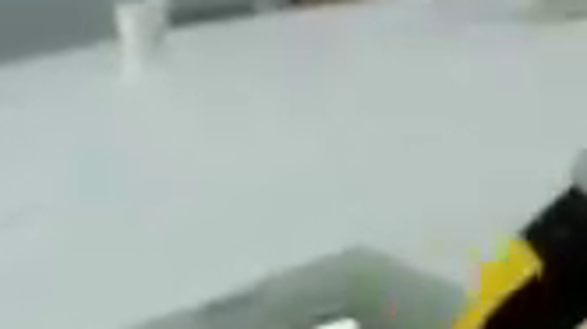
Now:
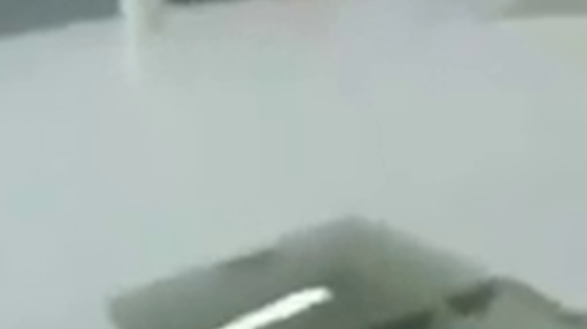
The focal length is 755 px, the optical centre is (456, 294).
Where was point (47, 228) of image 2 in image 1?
[19, 270]
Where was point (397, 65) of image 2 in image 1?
[410, 78]
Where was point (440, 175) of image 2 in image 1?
[456, 195]
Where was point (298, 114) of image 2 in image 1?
[301, 135]
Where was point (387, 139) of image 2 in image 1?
[397, 158]
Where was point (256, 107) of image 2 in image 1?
[256, 129]
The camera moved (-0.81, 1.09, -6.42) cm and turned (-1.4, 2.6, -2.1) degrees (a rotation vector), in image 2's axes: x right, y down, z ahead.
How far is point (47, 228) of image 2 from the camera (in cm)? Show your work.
Same point in image 1: (19, 270)
Lens distortion: too large to triangulate
Depth by eye ≈ 47.0 cm
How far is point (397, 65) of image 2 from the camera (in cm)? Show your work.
Same point in image 1: (410, 78)
Lens distortion: too large to triangulate
Depth by eye ≈ 88.6 cm
